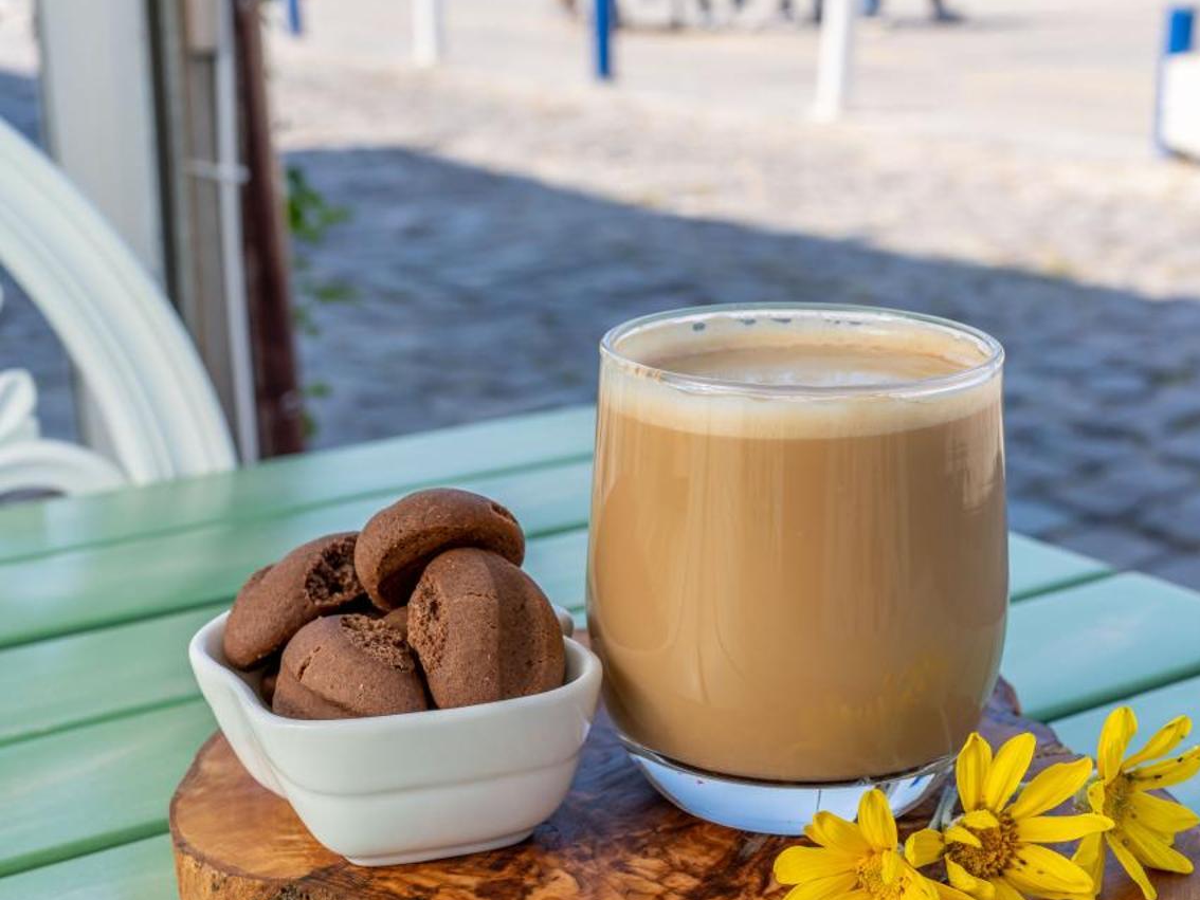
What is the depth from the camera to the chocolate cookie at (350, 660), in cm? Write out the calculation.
Edge pixels: (271, 698), (428, 698)
Real span across the view ≈ 6.5 cm
Apparent span = 428 - 271 = 157 px
Focal length ≈ 2000 px
Distance from the camera = focal length × real span / apparent span = 2000 × 6.5 / 157 = 82.8 cm
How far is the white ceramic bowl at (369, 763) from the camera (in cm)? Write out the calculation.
Edge pixels: (192, 672), (600, 698)
Real span across the view ≈ 16.9 cm
Apparent span = √((600 - 192)² + (698 - 672)²) = 409 px
Distance from the camera = focal length × real span / apparent span = 2000 × 16.9 / 409 = 82.6 cm
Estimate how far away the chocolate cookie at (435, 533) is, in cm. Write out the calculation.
Edge pixels: (356, 575), (516, 518)
Real span across the view ≈ 7.4 cm
Apparent span = √((516 - 356)² + (575 - 518)²) = 170 px
Distance from the camera = focal length × real span / apparent span = 2000 × 7.4 / 170 = 87.1 cm
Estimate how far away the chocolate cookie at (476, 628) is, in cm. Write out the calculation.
Edge pixels: (475, 548), (475, 706)
Real span across the view ≈ 6.7 cm
Apparent span = 706 - 548 = 158 px
Distance from the camera = focal length × real span / apparent span = 2000 × 6.7 / 158 = 84.8 cm
